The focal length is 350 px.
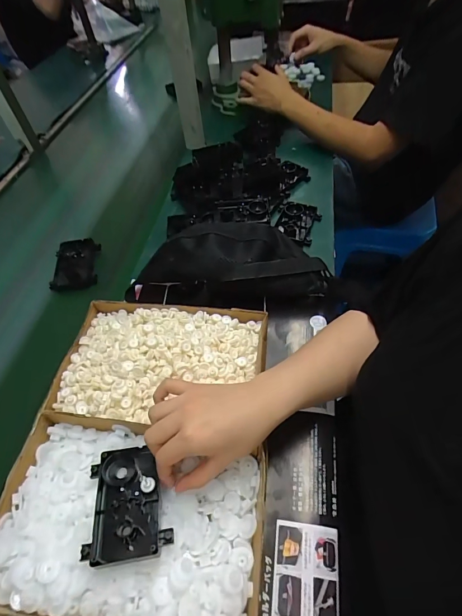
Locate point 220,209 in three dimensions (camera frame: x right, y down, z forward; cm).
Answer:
(-2.0, -18.0, 63.0)

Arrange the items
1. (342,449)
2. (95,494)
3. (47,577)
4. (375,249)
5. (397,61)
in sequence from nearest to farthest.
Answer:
(47,577) → (95,494) → (342,449) → (397,61) → (375,249)

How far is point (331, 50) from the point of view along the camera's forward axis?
2.750 ft

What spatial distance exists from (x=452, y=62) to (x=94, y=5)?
100.8cm

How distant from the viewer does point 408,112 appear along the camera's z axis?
25.93 inches

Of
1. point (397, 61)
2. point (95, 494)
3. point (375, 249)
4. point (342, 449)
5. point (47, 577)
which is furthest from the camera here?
point (375, 249)

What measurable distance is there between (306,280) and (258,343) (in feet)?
0.41

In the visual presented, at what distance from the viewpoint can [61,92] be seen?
103.5cm

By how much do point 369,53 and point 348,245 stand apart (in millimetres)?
566

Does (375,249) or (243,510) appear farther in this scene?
(375,249)

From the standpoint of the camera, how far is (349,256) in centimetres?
101.8

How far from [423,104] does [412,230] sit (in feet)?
1.24

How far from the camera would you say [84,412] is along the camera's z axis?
16.29 inches

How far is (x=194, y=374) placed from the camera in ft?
1.41

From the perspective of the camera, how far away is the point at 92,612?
30.0 cm

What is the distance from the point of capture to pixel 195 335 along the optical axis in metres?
0.46

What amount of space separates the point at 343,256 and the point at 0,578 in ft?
3.19

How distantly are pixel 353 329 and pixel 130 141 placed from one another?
1060 mm

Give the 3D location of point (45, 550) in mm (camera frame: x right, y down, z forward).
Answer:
(-176, 229, 327)

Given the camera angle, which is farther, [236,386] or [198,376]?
[198,376]

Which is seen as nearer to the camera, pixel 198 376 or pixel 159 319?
pixel 198 376

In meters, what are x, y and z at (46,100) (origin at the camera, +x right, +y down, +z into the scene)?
(-0.572, -0.643, 1.070)

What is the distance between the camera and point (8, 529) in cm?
34.5
